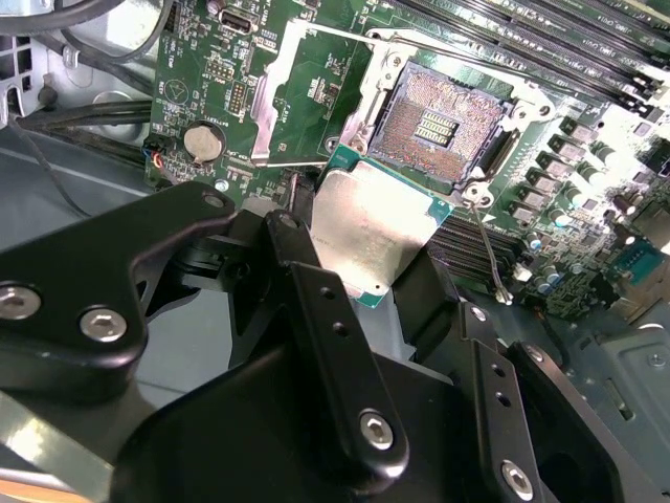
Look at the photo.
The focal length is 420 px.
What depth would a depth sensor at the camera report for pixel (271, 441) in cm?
Pixel (271, 441) sits 6 centimeters from the camera.

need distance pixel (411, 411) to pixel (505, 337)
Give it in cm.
Going straight from pixel (411, 411) to pixel (505, 337) covers 20 centimeters.

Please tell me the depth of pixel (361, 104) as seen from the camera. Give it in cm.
The range from the camera to pixel (361, 104) is 21 centimeters.

